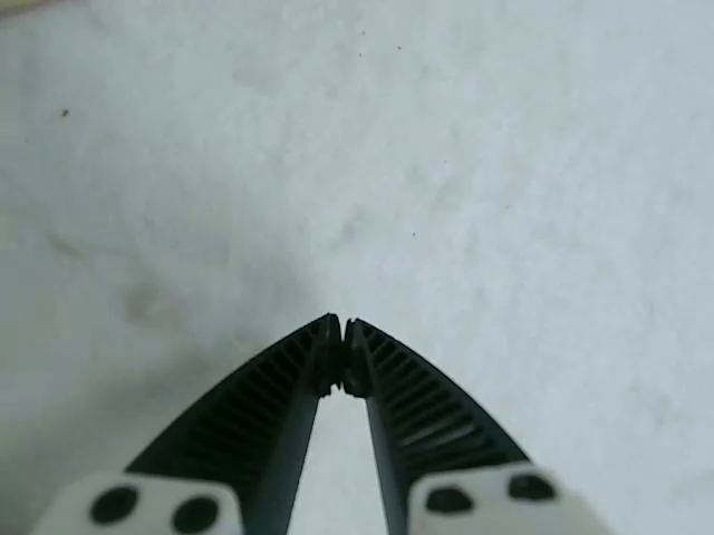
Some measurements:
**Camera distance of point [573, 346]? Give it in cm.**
The camera is 18.3 cm from point [573, 346].

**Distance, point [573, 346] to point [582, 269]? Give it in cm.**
I'd say 2.9 cm.

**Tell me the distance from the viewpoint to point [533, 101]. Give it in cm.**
Around 18.5 cm.

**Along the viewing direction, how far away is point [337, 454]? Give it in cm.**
It's roughly 14.7 cm from the lens.

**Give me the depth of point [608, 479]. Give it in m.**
It's 0.184 m away.

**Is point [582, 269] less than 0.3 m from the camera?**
Yes

